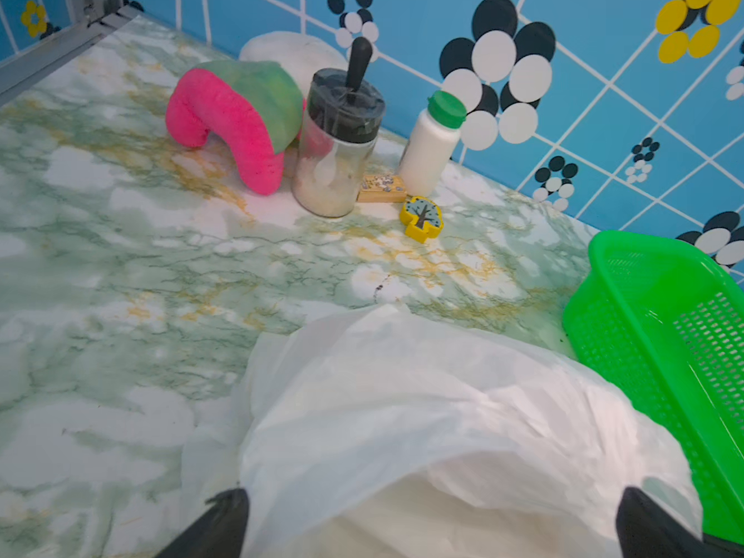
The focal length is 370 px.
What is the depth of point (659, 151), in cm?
56.5
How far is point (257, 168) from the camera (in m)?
0.332
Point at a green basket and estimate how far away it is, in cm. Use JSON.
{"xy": [663, 324], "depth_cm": 53.5}
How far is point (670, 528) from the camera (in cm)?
7.5
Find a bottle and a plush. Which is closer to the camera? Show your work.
Bottle: at (437, 129), depth ≈ 39.3 cm
Plush: at (237, 99), depth ≈ 30.8 cm
Comparison: 30.8 < 39.3
Closer: plush
